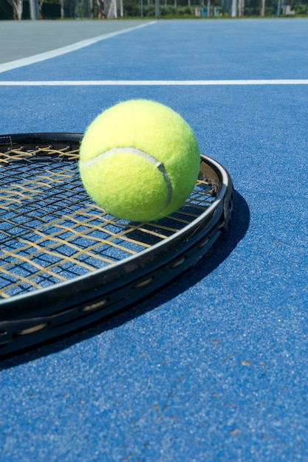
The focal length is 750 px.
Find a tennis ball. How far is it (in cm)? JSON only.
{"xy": [139, 160], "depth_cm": 40.6}
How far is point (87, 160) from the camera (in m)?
0.419
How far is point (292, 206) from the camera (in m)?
0.496
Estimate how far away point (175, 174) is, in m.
0.412
